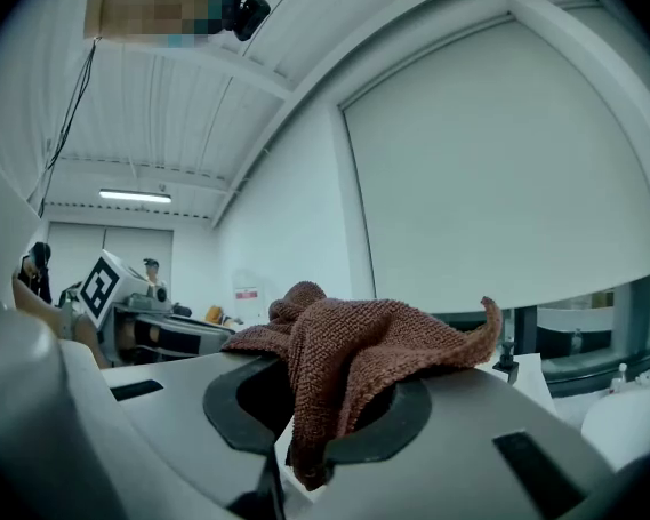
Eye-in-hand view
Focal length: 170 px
Given pixel (255, 240) and pixel (277, 289), the farther one from the lens is pixel (255, 240).
Comparing pixel (270, 142) with pixel (403, 261), the object at greater depth is pixel (270, 142).
Given pixel (263, 239) and pixel (334, 253), the farther one from the lens is pixel (263, 239).
From where the picture was taken, pixel (274, 136) is about 5.2 ft away.
Measured in 3D, the distance from pixel (403, 261) to pixel (274, 136) is 6.0 ft.
